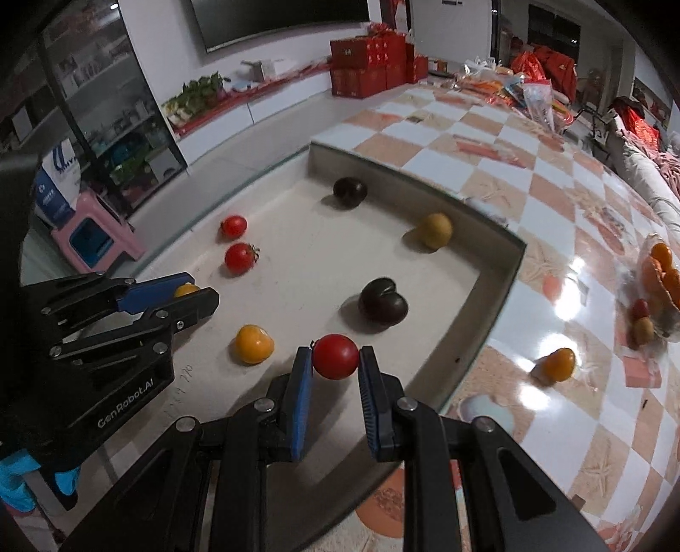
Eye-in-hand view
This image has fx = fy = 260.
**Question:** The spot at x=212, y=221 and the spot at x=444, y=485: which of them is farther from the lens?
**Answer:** The spot at x=212, y=221

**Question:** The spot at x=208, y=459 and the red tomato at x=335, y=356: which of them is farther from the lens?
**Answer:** The red tomato at x=335, y=356

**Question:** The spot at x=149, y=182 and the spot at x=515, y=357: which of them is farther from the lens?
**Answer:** The spot at x=149, y=182

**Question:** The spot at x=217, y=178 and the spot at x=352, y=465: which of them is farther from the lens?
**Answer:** The spot at x=217, y=178

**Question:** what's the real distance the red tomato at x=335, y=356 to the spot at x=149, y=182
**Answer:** 1.721 meters

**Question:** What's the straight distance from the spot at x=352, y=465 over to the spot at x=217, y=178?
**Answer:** 1.533 meters

